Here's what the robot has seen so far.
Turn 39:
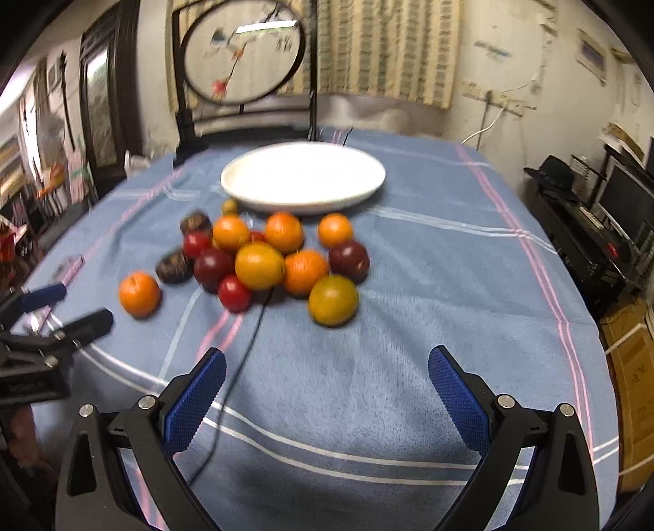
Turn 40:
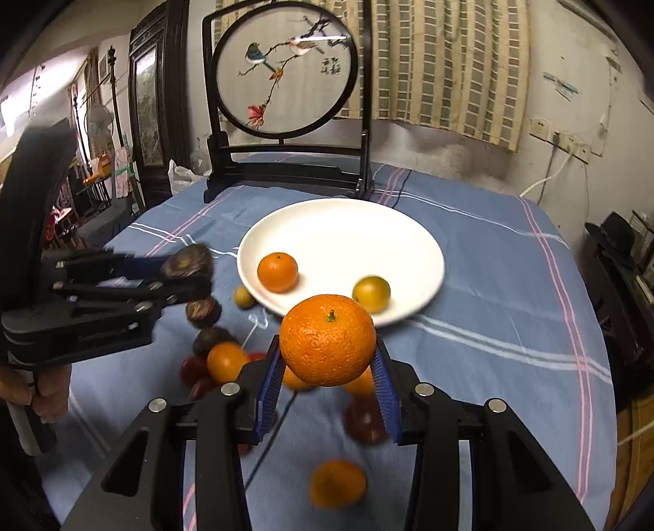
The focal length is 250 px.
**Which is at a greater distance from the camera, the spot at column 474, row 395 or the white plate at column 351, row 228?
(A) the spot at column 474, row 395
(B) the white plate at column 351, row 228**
B

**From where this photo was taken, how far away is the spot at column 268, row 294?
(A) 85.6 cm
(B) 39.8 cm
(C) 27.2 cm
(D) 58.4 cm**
C

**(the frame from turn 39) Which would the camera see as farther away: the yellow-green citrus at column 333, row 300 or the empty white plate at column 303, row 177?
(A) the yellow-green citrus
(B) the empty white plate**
B

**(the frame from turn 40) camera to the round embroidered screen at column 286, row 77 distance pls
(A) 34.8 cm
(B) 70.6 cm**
A

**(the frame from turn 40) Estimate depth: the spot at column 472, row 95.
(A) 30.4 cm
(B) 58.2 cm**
B

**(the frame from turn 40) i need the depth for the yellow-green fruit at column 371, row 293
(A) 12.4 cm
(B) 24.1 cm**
B

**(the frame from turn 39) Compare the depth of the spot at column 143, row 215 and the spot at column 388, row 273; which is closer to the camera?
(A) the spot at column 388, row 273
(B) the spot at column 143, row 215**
A

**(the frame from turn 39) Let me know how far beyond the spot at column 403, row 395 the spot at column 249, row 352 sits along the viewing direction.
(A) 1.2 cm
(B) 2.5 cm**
B

